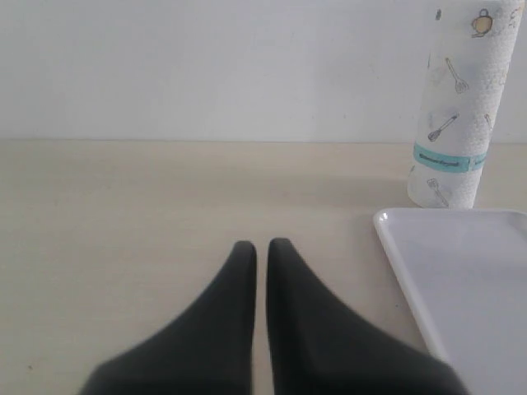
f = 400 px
lateral correction for the tray at pixel (461,271) (cm):
right 19.7
gripper advance needed to reach the tray at pixel (461,271) (cm):
24.9
